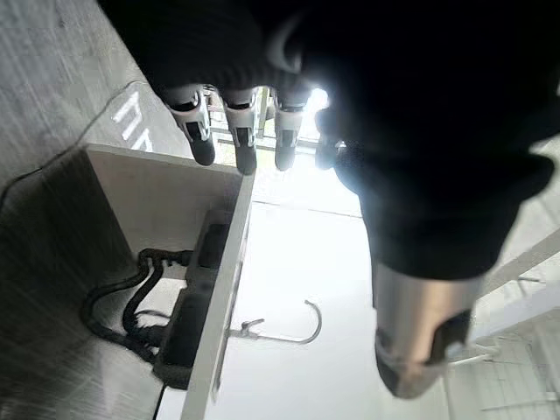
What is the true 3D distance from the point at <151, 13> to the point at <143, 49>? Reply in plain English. The point at <151, 13> and the point at <143, 49> are 1.7 centimeters apart.
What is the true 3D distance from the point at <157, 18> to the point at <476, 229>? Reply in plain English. The point at <157, 18> and the point at <476, 229> are 8.8 centimeters apart.
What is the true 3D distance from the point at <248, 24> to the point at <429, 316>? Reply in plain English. The point at <248, 24> and the point at <429, 316> are 8.2 centimeters apart.
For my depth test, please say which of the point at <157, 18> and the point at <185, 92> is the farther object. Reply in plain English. When the point at <157, 18> and the point at <185, 92> are compared by camera distance, the farther is the point at <185, 92>.
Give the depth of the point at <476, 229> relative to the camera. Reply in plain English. Relative to the camera, the point at <476, 229> sits at a depth of 5.7 centimeters.
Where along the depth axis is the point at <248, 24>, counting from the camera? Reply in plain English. The distance between the lens and the point at <248, 24> is 6.4 centimeters.
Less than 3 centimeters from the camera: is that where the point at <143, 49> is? no
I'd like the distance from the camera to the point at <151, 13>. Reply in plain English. The camera sees the point at <151, 13> at a depth of 6.4 centimeters.
